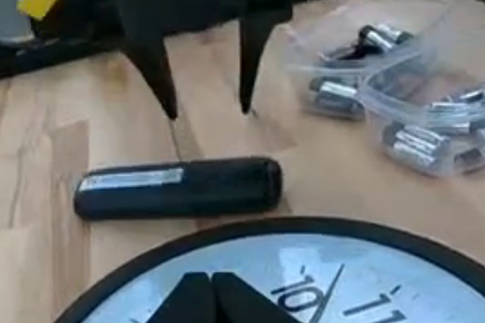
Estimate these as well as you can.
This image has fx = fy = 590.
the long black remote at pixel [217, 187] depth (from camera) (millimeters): 366
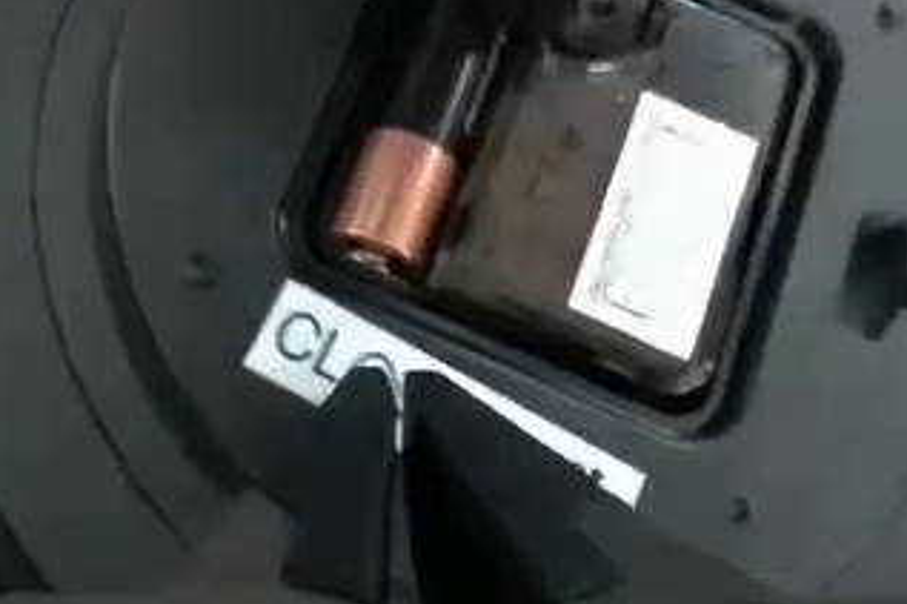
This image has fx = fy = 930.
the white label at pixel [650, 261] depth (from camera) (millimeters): 158
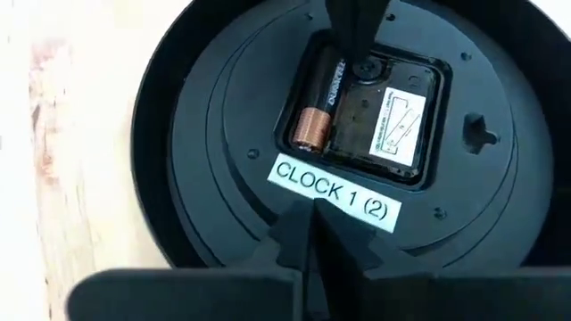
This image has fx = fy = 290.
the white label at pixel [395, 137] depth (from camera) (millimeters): 143
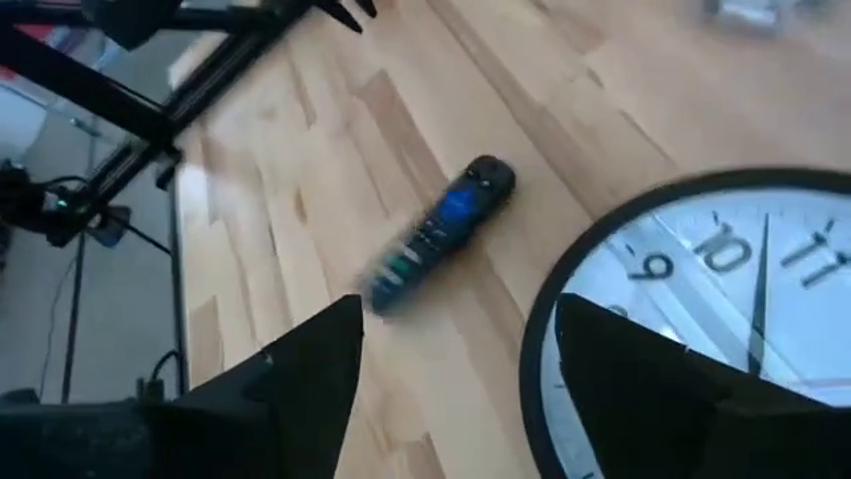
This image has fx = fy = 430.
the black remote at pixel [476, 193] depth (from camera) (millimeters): 299
